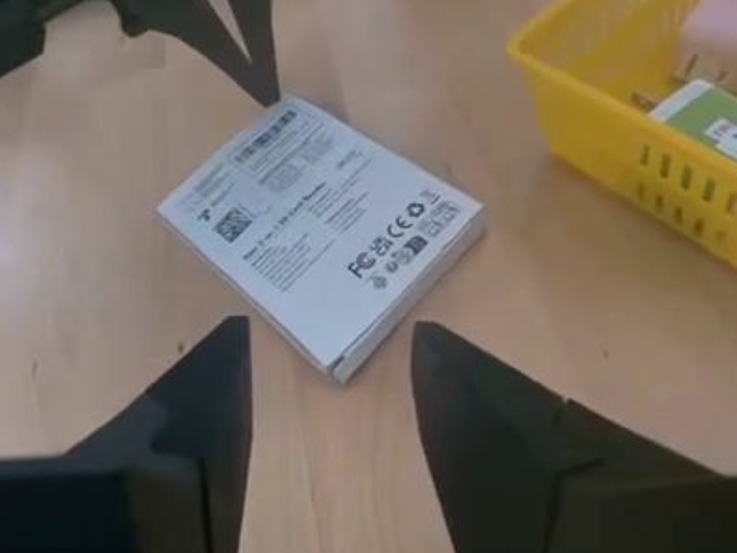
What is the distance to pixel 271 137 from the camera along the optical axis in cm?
26.6

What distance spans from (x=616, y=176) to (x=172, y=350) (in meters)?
0.179

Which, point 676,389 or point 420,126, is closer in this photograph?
point 676,389

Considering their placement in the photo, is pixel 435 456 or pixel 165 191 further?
pixel 165 191

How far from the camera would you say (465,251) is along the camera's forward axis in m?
0.235

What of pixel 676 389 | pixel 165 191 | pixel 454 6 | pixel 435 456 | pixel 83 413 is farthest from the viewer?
pixel 454 6

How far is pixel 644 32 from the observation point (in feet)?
0.817

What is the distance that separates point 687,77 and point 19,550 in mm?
268

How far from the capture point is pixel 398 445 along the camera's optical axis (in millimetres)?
204

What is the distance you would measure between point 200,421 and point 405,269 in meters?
0.159

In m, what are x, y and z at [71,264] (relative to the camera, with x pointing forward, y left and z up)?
(0.272, 0.141, 0.006)

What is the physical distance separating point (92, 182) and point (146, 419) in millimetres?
271

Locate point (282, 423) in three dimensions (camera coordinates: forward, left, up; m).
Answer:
(0.214, 0.031, -0.052)

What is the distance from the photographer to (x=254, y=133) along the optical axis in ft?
0.885

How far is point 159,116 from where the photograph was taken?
1.028ft

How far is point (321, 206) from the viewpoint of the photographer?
0.241 metres

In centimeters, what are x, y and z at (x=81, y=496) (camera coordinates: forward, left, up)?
(3.3, 1.6, -1.3)

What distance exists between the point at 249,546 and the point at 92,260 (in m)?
0.151

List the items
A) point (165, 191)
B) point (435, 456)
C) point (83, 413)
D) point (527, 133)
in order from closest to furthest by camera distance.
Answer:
point (435, 456) < point (83, 413) < point (527, 133) < point (165, 191)

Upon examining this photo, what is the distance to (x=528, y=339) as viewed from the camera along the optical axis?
21.4cm

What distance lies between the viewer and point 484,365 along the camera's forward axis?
0.293ft

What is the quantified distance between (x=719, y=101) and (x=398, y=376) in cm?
13.6
